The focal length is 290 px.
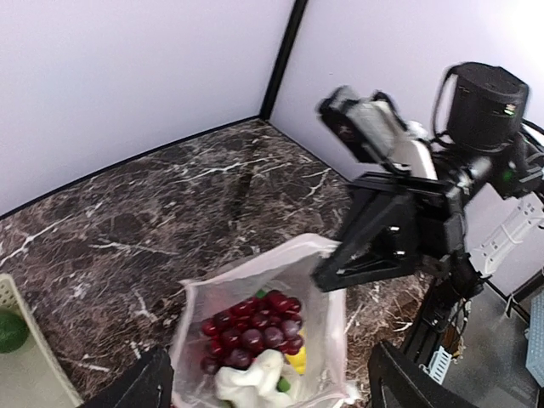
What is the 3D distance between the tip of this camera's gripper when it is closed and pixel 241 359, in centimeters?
17.0

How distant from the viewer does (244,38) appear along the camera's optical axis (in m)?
0.702

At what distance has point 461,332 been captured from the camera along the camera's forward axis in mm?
513

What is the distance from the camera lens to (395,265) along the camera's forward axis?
197 mm

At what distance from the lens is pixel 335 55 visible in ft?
2.464

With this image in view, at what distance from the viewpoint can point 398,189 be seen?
0.192 metres

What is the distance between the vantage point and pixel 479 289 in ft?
1.531

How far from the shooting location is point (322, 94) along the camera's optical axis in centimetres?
83.6

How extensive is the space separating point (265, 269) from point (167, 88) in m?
0.598

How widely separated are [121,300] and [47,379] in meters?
0.183

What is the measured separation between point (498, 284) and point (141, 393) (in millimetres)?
952

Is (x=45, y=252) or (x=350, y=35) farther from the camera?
(x=350, y=35)

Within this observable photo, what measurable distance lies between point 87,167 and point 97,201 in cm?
11.3

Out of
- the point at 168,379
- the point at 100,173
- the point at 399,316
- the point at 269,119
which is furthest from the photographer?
the point at 269,119

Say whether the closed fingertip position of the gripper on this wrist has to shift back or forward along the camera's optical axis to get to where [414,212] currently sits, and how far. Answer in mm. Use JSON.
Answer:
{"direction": "forward", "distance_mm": 93}

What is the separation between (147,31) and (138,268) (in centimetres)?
46.7

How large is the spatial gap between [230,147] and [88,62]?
0.432 m

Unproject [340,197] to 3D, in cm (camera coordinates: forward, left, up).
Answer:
(74.9, -19.9, 2.0)

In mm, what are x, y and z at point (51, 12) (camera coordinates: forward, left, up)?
(319, 356, 322)

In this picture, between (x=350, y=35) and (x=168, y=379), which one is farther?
(x=350, y=35)

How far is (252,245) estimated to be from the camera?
56.8 cm

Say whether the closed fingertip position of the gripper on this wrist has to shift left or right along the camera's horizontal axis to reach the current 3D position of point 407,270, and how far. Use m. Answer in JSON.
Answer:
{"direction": "right", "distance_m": 0.104}

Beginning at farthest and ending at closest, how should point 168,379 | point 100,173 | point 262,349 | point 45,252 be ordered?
point 100,173 > point 45,252 > point 262,349 > point 168,379

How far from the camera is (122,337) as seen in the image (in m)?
0.376

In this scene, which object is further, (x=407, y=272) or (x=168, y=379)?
(x=407, y=272)

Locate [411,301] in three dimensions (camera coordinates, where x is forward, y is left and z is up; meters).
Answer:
(0.562, -0.323, -0.211)

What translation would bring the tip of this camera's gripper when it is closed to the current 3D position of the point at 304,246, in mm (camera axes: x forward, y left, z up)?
(93, -23, 27)
